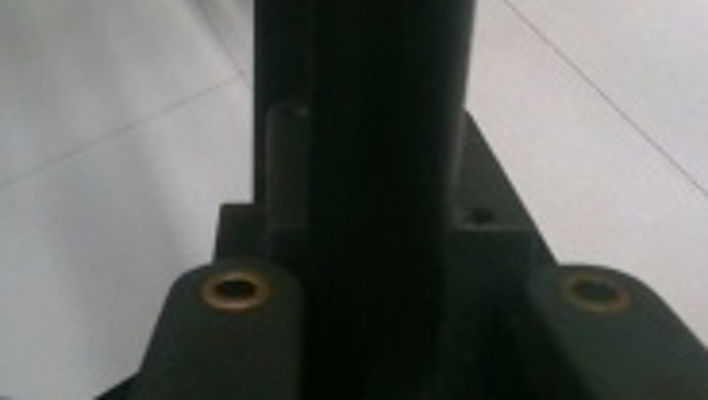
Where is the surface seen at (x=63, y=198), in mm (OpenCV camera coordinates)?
(-94, -1, 266)

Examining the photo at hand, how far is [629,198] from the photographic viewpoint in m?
0.24

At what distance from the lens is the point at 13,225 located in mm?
262

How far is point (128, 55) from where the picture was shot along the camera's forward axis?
301mm

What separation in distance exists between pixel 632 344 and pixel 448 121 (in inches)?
0.92

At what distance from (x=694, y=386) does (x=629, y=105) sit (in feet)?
0.67

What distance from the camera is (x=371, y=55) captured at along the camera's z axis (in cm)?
6.6

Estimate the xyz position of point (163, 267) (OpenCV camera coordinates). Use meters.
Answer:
(-0.056, 0.020, 0.246)

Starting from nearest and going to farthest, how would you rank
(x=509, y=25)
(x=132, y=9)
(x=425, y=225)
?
(x=425, y=225) → (x=509, y=25) → (x=132, y=9)

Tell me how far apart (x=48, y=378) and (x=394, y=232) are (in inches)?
7.30

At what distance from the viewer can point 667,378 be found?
67mm

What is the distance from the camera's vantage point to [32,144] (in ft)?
0.92

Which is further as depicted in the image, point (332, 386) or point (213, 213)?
point (213, 213)

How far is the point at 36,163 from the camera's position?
276mm

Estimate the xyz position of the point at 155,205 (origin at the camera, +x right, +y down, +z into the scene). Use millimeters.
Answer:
(-62, 2, 259)

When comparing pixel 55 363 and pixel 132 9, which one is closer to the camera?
pixel 55 363

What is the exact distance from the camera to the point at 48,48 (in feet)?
1.01

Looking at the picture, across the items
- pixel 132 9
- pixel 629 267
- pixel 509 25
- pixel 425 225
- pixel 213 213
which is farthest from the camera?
pixel 132 9

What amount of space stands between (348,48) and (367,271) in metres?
0.02

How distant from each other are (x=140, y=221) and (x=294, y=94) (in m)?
0.16

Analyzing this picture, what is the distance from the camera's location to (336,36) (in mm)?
66

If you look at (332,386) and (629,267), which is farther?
(629,267)
